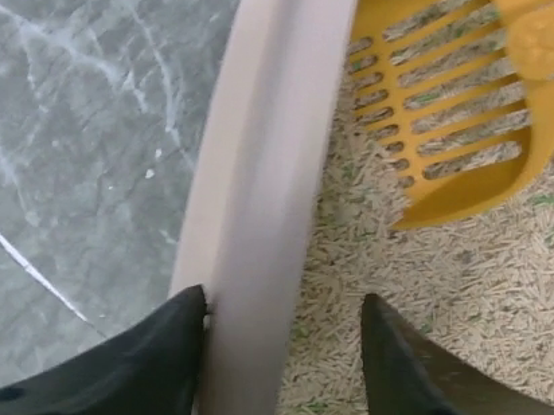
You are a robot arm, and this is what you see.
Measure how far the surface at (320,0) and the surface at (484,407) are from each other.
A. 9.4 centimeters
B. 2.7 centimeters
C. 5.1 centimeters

A

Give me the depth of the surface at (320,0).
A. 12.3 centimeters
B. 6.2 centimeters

A

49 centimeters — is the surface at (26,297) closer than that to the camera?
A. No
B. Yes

B

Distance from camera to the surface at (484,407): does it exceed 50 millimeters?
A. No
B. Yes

B

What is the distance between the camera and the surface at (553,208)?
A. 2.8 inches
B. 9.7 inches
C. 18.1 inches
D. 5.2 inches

B

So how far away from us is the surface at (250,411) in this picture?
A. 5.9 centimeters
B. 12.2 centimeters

B

